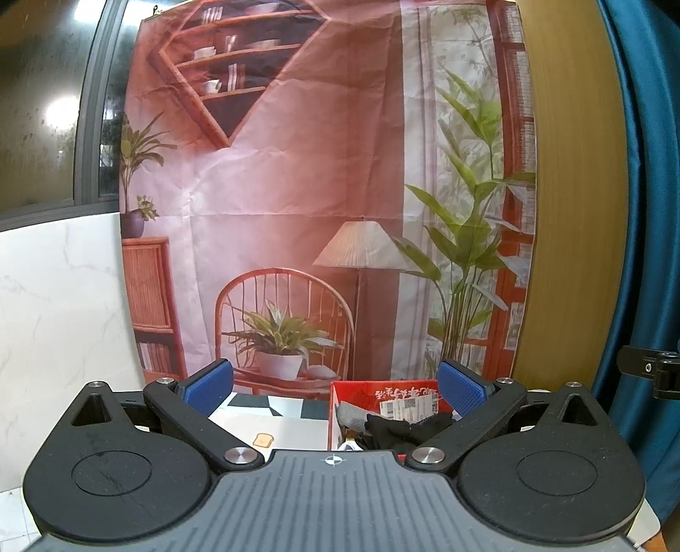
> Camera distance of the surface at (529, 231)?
It's 75.9 cm away.
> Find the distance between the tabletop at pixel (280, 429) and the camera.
The camera is 66.4 cm from the tabletop at pixel (280, 429).
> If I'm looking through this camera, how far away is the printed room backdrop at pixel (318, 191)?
It's roughly 79.2 cm from the lens.
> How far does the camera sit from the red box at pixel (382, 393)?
Maybe 64.3 cm.
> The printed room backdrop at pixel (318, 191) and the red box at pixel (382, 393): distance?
It comes to 51.3 cm.
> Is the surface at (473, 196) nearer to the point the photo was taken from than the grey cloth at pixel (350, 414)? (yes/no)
No
